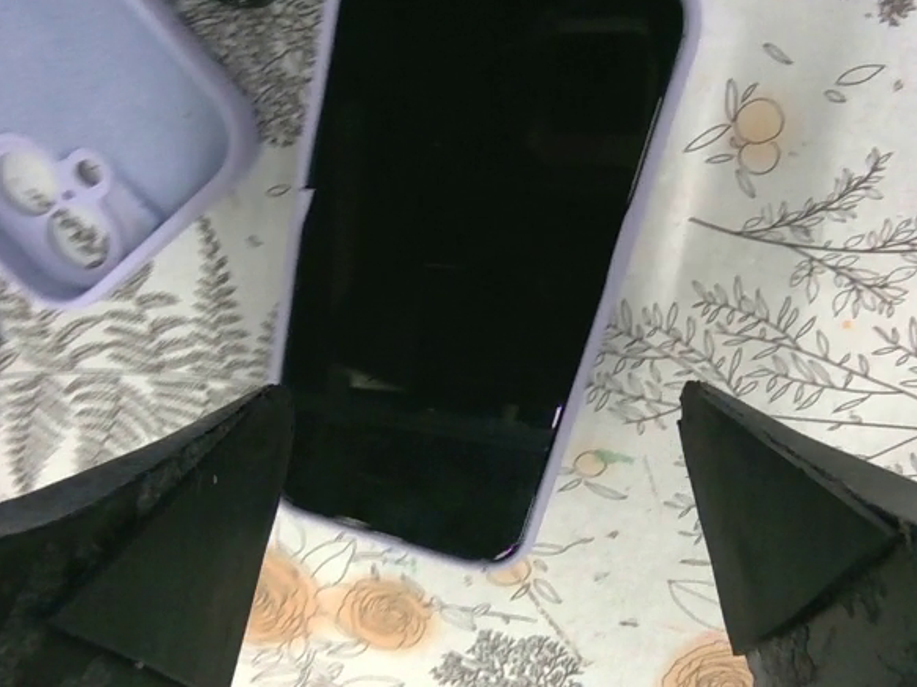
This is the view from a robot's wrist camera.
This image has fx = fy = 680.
The phone located at (511, 38): nearer than 5.7 centimeters to the end effector's fingertips?

no

How far does the hand need to go straight ahead to be even with the lilac case located at (29, 82)? Measure in cm.

~6.2 centimeters

From the wrist camera view, is the lilac case located at (29, 82) on the gripper's left side?

yes

